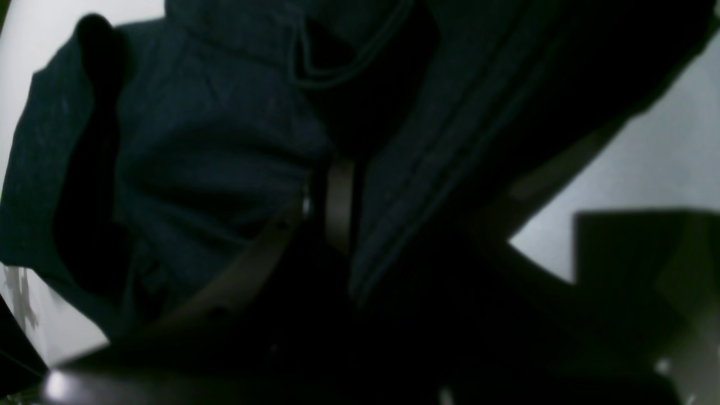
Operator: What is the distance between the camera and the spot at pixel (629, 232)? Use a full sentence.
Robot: Measured from the camera, the spot at pixel (629, 232) is 0.086 metres away.
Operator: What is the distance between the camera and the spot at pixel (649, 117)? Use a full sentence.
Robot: Measured from the camera, the spot at pixel (649, 117) is 0.082 metres away.
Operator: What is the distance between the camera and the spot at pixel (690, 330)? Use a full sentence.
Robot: Measured from the camera, the spot at pixel (690, 330) is 0.079 metres away.
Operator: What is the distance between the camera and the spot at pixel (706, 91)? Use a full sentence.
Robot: Measured from the camera, the spot at pixel (706, 91) is 0.078 metres away.
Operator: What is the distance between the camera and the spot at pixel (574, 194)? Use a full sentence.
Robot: Measured from the camera, the spot at pixel (574, 194) is 0.090 metres away.
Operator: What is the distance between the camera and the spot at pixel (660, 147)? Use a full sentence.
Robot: Measured from the camera, the spot at pixel (660, 147) is 0.084 metres away.
